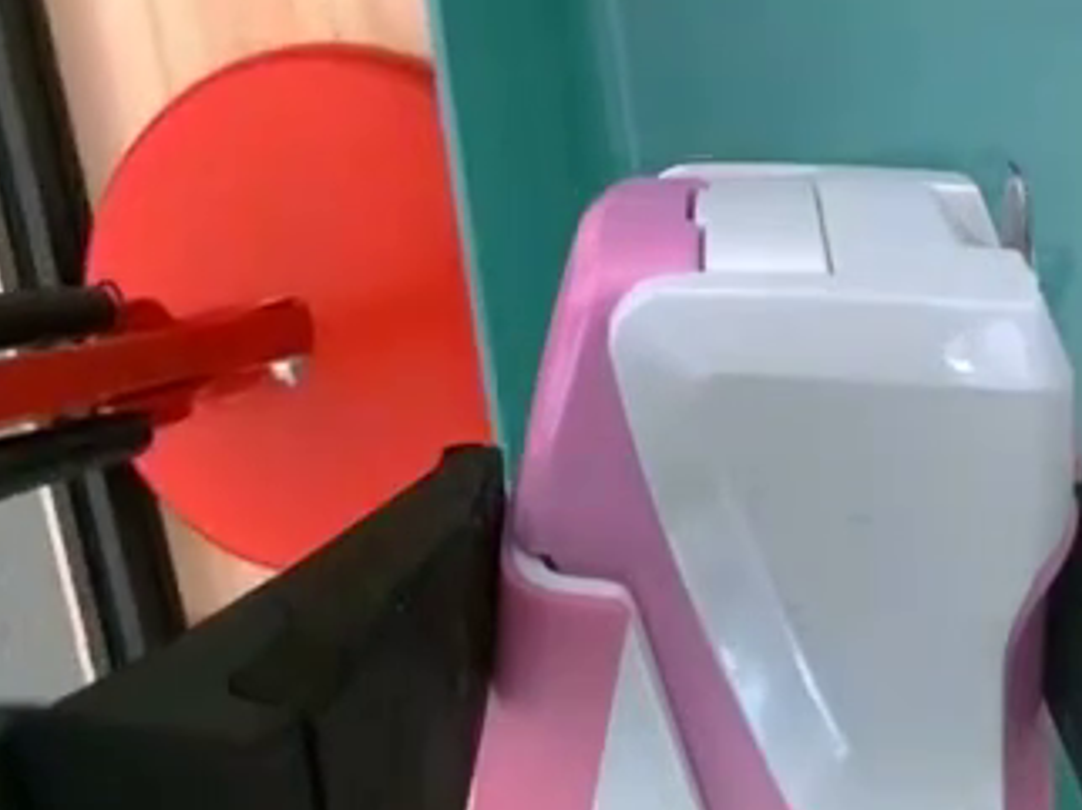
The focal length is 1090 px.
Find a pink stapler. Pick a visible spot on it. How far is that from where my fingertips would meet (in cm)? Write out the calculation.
Where the fingertips would meet: at (768, 507), depth ≈ 11.0 cm
Pink stapler: at (798, 505), depth ≈ 8.2 cm
Ahead = object depth - fingertip depth = 8.2 - 11.0 = -2.8 cm
Right of the fingertips ≈ 0.0 cm
Down from the fingertips ≈ -0.5 cm
Total distance = √(ahead² + right² + down²) = √((-2.8)² + 0.0² + (-0.5)²) = 2.8 cm
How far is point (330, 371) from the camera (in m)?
0.29
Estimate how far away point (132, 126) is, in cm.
31.8
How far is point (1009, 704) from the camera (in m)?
0.09
